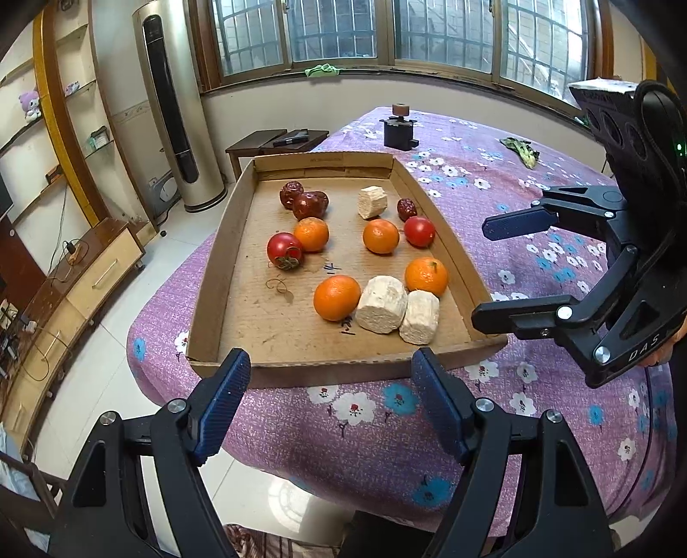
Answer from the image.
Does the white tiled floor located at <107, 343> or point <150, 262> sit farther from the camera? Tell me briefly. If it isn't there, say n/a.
I think point <150, 262>.
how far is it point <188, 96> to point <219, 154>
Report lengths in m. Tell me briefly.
About 0.62m.
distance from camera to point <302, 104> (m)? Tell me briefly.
Estimated at 1.38m.
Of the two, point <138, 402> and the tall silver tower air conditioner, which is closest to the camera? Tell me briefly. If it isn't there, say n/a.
point <138, 402>
